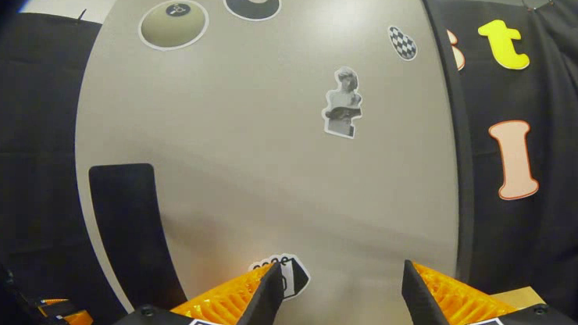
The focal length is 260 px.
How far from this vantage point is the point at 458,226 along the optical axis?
0.814 feet

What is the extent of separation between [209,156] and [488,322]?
0.161 metres

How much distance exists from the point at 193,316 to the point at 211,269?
0.048 metres

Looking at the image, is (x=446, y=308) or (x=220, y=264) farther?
(x=220, y=264)

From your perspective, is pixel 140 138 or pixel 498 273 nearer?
pixel 140 138

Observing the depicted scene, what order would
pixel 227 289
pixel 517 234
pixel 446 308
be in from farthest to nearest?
1. pixel 517 234
2. pixel 227 289
3. pixel 446 308

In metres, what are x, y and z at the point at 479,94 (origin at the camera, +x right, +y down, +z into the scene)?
(0.629, -0.270, 0.637)

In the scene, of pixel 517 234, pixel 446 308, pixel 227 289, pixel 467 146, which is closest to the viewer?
pixel 446 308

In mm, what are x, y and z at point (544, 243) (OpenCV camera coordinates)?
(855, 332, 473)

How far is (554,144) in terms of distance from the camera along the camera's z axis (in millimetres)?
490

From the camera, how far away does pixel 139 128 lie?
121 millimetres

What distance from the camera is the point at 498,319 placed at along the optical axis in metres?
0.048

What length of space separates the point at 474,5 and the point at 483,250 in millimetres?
1155

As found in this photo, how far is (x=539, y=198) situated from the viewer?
0.511 m

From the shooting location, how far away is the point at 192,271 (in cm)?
12.6

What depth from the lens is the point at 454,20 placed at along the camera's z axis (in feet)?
2.240

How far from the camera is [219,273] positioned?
0.438 feet

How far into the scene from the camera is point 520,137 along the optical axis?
565mm

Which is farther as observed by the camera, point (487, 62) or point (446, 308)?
point (487, 62)

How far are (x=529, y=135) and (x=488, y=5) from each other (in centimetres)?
72.3

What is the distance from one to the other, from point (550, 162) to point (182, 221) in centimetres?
100.8

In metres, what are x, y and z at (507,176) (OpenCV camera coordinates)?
(0.693, 0.051, 0.576)
